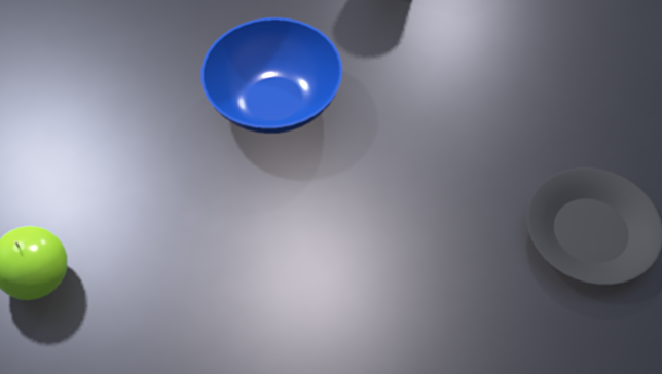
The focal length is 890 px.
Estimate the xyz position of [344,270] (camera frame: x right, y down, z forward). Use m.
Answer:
(0.015, 0.091, 0.964)

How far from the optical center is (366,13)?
1161 millimetres

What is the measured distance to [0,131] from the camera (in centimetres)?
106.9

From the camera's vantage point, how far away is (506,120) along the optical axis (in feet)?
3.502

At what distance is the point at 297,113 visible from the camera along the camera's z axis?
3.514ft

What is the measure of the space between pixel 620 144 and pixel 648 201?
0.304ft

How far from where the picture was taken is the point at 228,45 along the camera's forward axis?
108.0cm

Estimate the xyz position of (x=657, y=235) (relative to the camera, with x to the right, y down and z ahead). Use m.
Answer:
(0.352, 0.053, 0.962)

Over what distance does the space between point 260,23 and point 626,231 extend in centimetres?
49.1

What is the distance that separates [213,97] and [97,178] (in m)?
0.164

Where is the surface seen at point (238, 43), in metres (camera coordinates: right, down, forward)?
(-0.113, -0.176, 1.088)

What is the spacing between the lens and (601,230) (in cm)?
98.2

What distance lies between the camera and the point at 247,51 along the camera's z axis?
1096mm

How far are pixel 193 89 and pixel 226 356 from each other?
35.2cm

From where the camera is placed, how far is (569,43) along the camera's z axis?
113.0 centimetres

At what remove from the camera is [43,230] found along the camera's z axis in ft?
3.047

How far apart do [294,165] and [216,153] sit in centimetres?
9.4

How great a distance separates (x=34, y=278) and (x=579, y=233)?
0.580m
